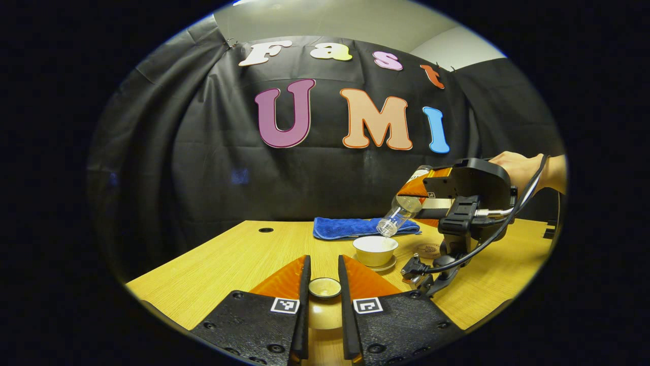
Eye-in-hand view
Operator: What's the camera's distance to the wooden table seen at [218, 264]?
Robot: 23.1 centimeters
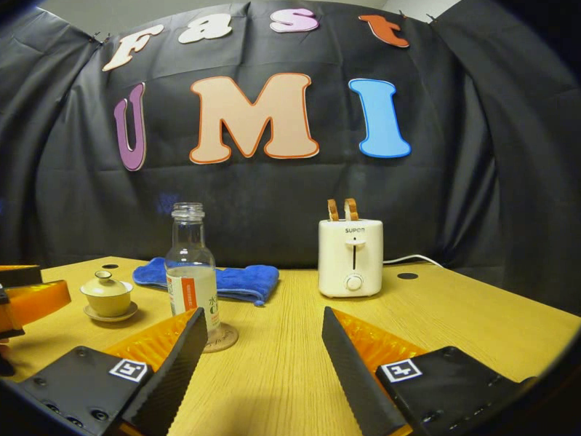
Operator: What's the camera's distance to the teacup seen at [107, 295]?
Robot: 24.1 centimeters
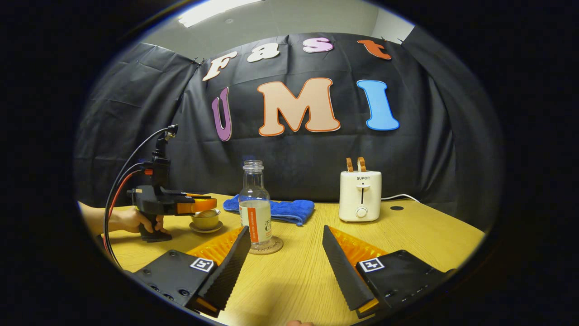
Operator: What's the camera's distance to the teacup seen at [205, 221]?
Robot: 28.7 centimeters
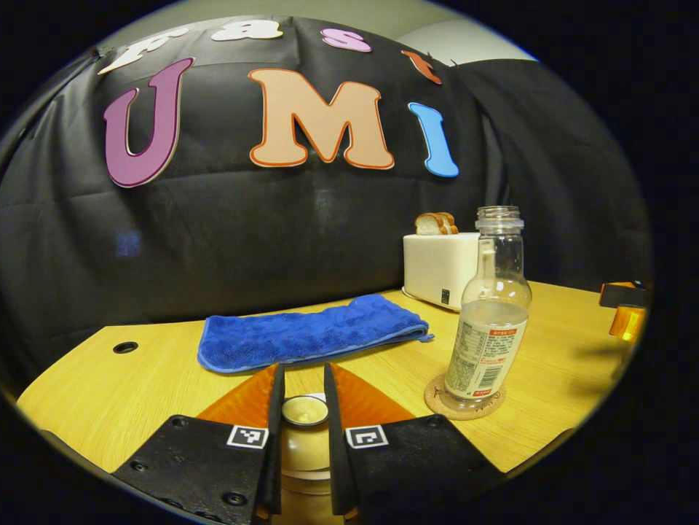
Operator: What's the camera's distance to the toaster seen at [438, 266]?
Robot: 43.5 centimeters
